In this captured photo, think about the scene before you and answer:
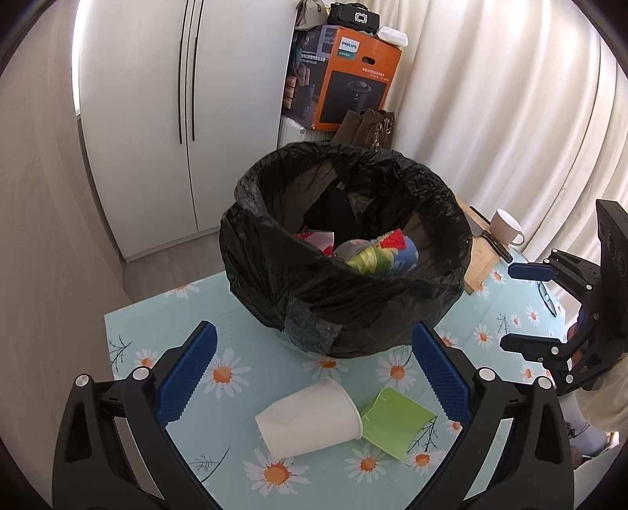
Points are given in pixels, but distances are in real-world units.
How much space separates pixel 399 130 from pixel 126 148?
1.33 m

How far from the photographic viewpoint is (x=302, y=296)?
173mm

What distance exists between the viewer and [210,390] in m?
0.23

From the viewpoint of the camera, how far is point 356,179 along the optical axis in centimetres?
33.4

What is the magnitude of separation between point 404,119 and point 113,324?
134.2 centimetres

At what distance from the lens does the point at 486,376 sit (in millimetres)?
60

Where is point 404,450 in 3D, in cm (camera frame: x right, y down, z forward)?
(10.1, 21.7, 18.9)

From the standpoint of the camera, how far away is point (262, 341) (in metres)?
0.29

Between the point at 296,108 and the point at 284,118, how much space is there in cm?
11.2

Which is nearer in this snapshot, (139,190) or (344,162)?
(344,162)

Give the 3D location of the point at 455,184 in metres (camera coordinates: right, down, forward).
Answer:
(0.667, -0.332, 0.963)

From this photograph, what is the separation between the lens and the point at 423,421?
0.703 ft

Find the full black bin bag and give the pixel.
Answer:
(345,251)

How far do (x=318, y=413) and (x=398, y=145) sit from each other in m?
1.26

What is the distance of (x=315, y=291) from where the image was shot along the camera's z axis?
0.17m

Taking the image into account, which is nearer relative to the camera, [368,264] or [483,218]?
[368,264]

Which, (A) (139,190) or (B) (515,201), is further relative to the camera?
(A) (139,190)

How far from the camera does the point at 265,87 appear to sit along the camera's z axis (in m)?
0.96
